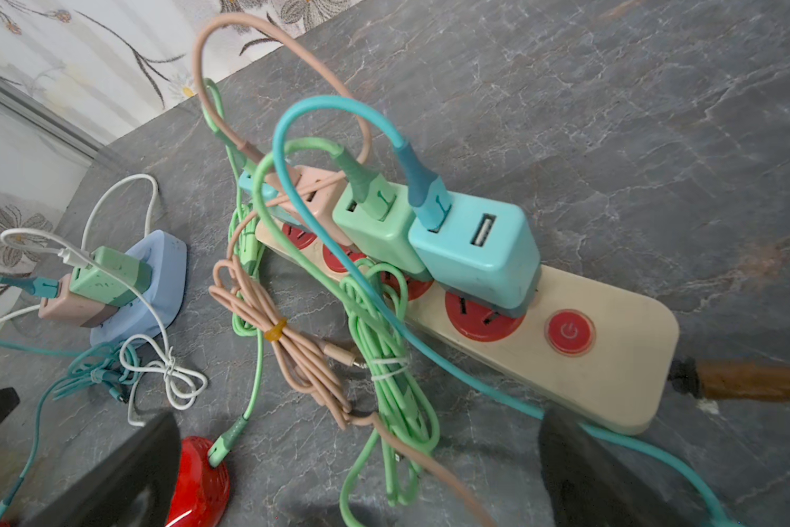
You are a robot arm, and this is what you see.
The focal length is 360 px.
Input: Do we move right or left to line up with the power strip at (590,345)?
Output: right
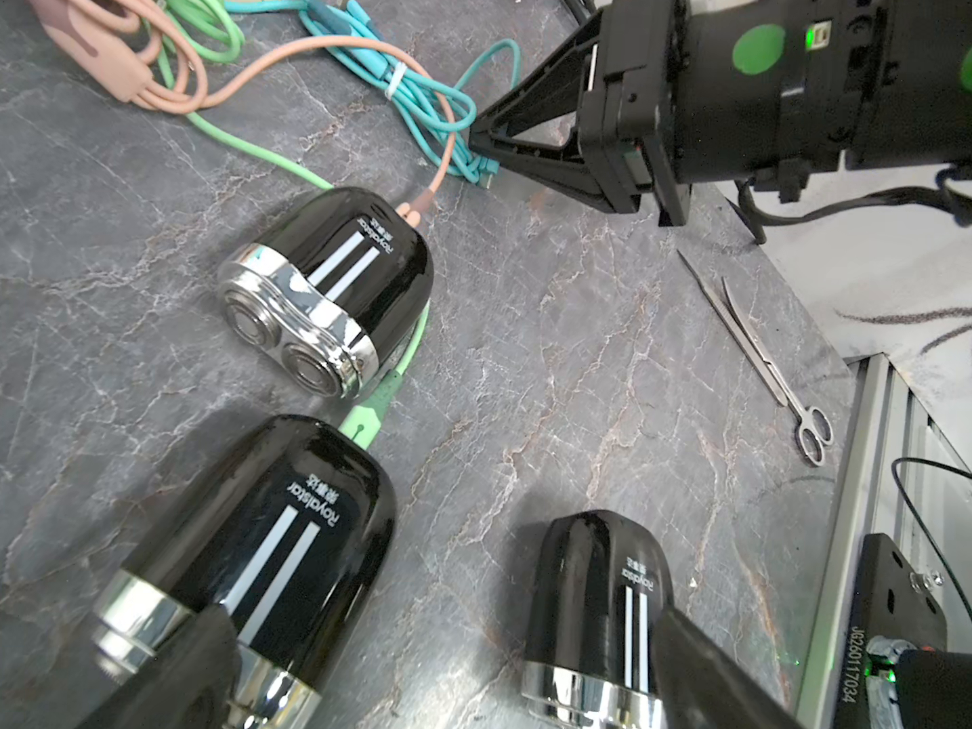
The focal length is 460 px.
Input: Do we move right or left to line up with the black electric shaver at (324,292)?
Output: left
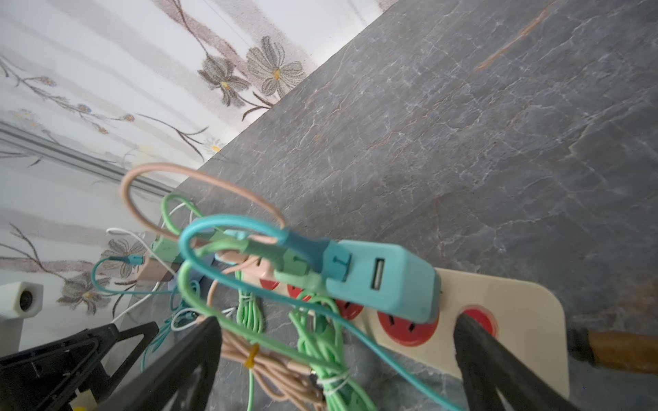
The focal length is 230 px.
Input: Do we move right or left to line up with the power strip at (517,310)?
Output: right
